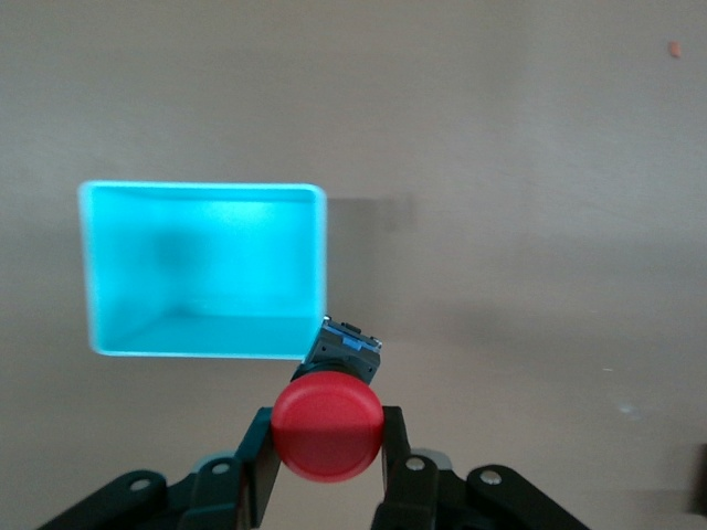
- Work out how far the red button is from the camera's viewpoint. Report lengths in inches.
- 5.5 in from the camera.
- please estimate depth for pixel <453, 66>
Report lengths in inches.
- The depth is 12.1 in.
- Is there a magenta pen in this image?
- no
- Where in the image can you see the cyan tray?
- <200, 272>
